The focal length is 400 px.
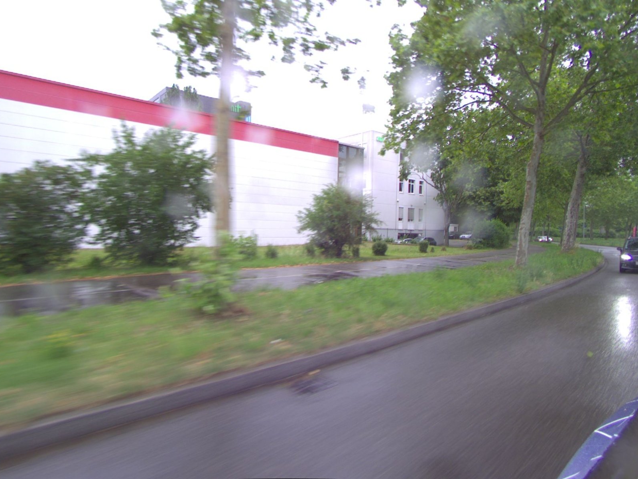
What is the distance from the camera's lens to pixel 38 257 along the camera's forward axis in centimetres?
980

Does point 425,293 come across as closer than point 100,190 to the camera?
Yes

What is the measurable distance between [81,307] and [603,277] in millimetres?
17719

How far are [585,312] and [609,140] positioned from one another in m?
19.5

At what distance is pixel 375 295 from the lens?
8422 millimetres

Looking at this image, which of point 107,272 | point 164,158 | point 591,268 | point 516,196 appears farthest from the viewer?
point 516,196

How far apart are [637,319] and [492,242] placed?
33.3 meters

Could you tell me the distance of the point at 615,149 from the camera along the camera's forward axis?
23615 mm

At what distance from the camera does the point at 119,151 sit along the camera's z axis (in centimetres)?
1222

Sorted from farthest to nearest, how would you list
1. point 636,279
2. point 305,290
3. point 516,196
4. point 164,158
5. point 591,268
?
point 516,196 > point 591,268 > point 636,279 > point 164,158 > point 305,290

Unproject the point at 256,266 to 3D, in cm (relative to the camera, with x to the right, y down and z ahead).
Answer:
(-222, 93, 1401)

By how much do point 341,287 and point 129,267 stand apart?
262 inches

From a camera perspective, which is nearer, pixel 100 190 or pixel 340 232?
pixel 100 190

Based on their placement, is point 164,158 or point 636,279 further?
point 636,279

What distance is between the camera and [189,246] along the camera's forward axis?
24797mm

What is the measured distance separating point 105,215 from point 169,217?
189cm

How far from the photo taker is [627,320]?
7739 millimetres

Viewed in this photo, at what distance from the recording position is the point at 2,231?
9.41m

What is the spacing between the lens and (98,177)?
10.7 meters

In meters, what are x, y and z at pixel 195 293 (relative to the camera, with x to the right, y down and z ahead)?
(-1.83, 0.77, 5.74)

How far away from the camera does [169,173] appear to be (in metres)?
12.6

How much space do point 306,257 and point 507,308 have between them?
30.2 feet

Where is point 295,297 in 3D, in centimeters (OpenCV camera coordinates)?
(-48, 114, 813)
